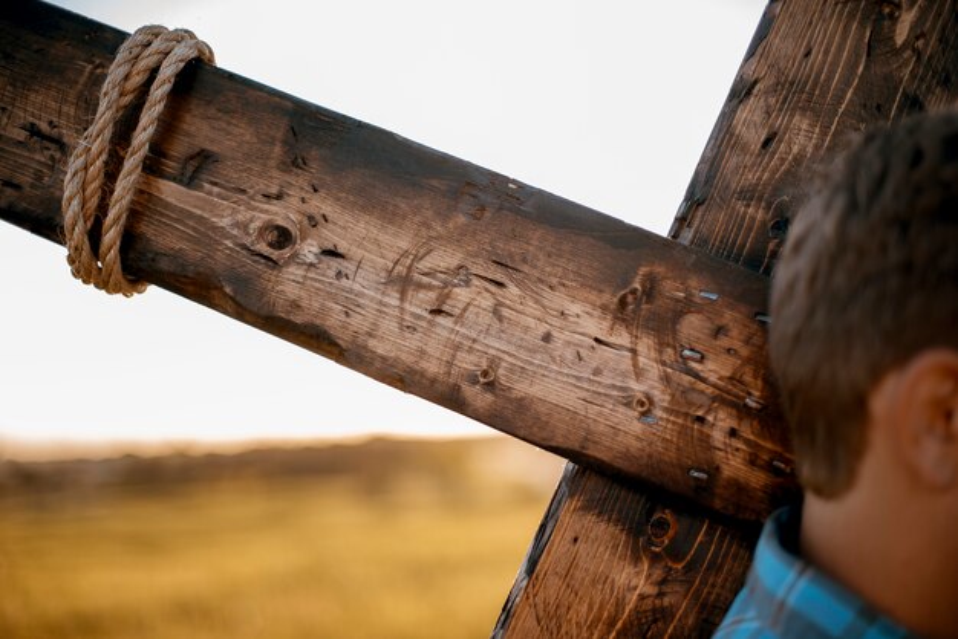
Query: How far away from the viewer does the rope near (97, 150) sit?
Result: approximately 58.2cm
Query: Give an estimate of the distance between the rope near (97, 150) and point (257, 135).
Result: approximately 10.7cm
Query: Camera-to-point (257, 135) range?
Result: approximately 60.4cm
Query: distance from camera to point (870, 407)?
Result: approximately 46.4cm
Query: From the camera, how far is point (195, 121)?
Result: approximately 61.2cm
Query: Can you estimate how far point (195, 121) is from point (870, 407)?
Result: approximately 47.8cm
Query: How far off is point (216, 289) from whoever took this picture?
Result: approximately 59.3cm
